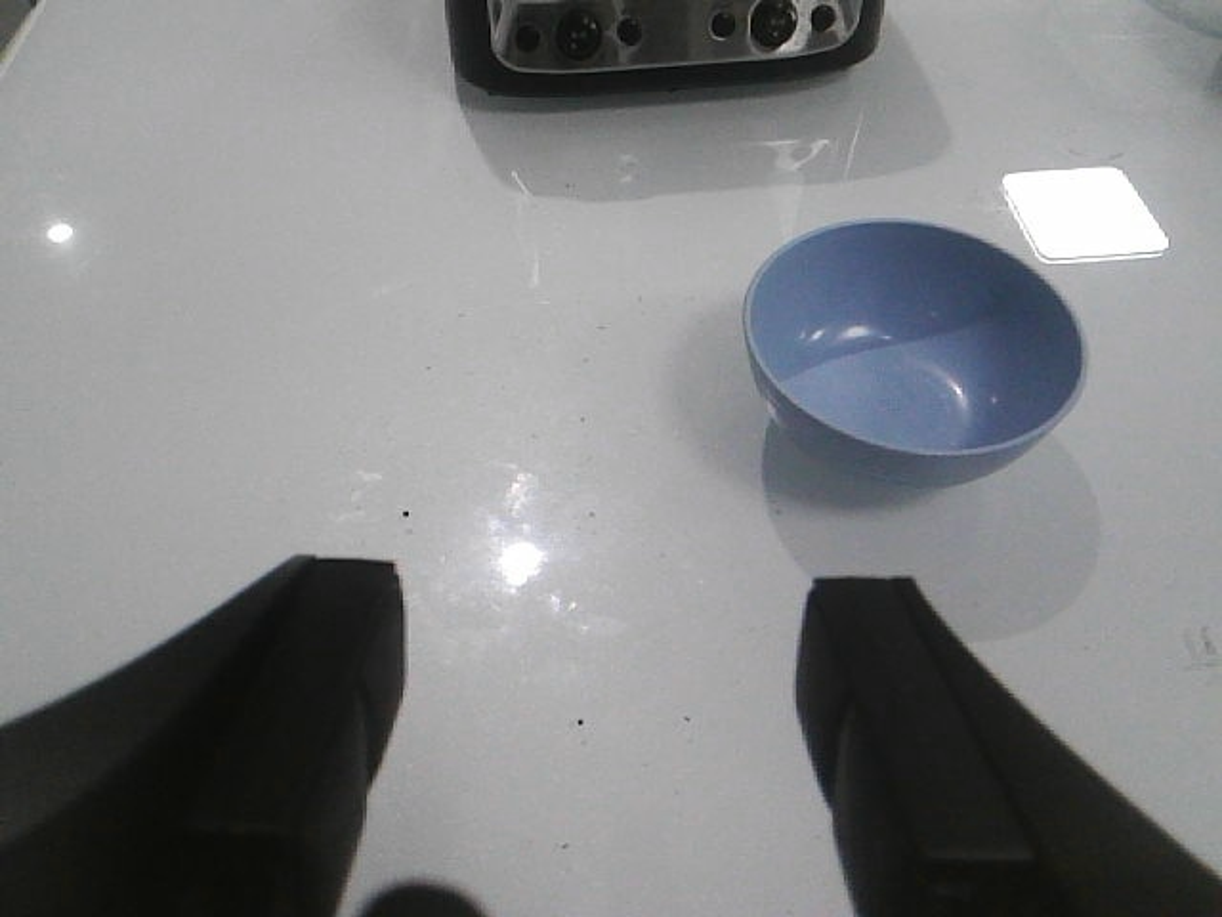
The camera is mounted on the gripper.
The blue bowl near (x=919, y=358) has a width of 0.130 m.
